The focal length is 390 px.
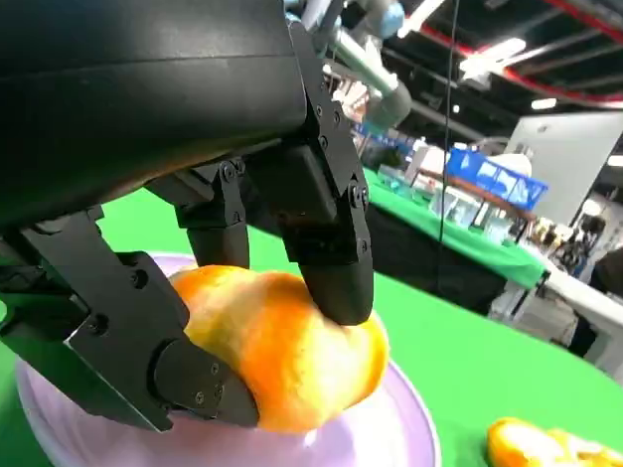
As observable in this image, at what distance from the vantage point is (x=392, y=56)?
563.5 centimetres

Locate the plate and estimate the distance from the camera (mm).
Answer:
(389, 442), 196 mm

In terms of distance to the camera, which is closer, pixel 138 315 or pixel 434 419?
pixel 138 315

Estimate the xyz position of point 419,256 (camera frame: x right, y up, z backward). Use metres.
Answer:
(0.242, -0.052, -0.876)

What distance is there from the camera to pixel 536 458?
7.95 inches

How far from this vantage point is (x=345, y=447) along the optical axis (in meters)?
0.183

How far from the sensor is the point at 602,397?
429 mm

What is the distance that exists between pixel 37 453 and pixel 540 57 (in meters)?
6.662

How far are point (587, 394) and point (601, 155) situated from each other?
3.168 feet

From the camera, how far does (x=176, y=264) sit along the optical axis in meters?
0.255

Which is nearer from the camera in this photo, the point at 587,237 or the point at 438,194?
the point at 438,194

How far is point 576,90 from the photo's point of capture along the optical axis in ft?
18.375

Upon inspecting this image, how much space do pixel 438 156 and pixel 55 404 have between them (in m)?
2.089

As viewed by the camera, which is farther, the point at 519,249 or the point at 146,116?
the point at 519,249

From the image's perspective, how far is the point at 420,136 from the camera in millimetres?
5824

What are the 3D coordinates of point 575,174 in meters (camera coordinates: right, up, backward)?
(0.803, 0.181, -1.173)

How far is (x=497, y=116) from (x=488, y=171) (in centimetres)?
570.7

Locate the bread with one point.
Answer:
[290, 354]

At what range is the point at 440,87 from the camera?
574.6cm
